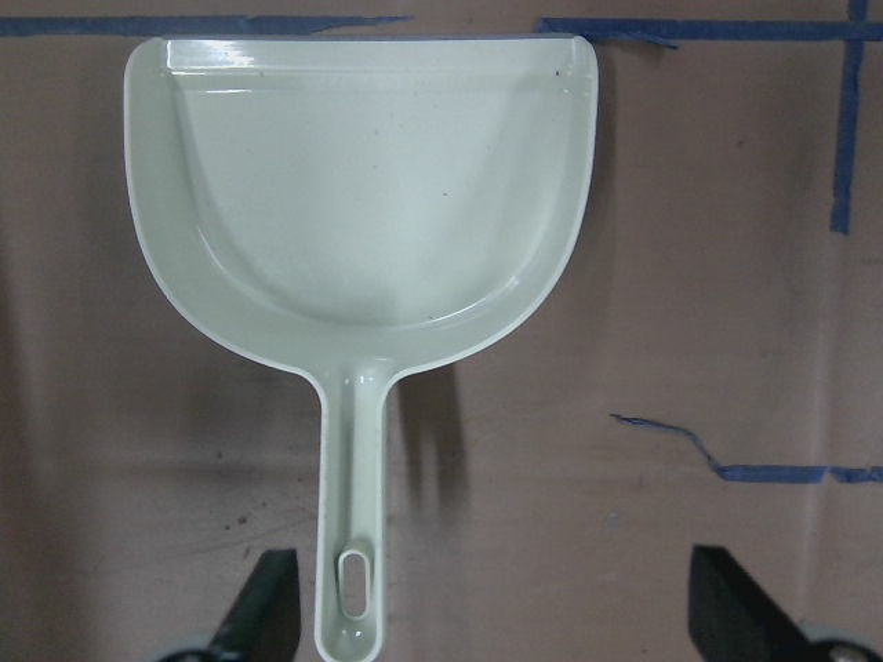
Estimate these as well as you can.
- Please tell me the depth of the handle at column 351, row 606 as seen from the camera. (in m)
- 0.293 metres
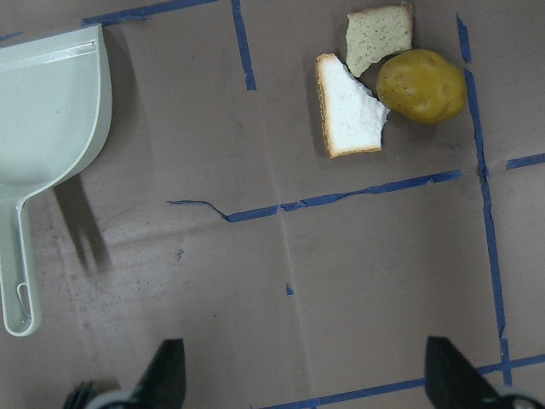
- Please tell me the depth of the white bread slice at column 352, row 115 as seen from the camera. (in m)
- 0.423 metres
